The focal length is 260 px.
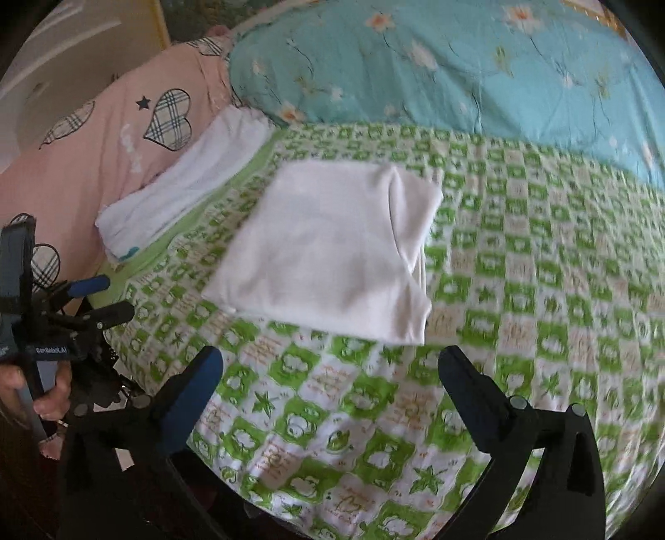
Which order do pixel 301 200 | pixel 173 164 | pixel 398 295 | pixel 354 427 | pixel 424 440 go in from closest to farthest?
pixel 424 440, pixel 354 427, pixel 398 295, pixel 301 200, pixel 173 164

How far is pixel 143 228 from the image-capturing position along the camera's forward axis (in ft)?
1.630

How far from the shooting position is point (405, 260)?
27.9 centimetres

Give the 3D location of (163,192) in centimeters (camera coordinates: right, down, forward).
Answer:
(-45.5, -22.2, 56.7)

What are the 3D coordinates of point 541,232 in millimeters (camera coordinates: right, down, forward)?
(304, -58, 270)

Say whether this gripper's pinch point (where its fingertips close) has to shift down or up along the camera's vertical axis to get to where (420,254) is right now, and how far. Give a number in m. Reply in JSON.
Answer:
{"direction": "up", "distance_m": 0.059}

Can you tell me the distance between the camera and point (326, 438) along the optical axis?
0.188m

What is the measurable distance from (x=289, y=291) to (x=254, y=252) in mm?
76

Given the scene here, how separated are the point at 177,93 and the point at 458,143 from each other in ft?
2.548

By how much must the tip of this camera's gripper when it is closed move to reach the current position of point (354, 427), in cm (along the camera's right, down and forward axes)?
(2.0, 9.4, 6.0)

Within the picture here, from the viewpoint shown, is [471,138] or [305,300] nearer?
[305,300]

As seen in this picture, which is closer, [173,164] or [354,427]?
[354,427]

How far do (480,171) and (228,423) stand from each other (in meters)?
0.543

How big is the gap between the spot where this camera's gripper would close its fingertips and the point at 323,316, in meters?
0.112

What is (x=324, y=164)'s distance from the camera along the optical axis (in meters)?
0.382

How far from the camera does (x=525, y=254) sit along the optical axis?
10.05 inches

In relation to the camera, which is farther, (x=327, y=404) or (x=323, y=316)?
(x=323, y=316)

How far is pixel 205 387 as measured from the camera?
91 mm

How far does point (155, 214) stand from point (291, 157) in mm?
376

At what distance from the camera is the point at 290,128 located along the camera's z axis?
663 mm

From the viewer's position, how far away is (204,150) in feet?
2.211

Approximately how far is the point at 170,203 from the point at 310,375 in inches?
22.18

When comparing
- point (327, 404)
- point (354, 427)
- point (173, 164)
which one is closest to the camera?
point (354, 427)

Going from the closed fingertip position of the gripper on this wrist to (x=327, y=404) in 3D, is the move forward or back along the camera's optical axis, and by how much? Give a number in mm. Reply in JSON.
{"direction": "forward", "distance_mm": 80}

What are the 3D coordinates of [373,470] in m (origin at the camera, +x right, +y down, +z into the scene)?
(0.034, 0.153, 0.153)

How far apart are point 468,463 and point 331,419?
0.124 meters

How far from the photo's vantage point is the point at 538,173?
33.0cm
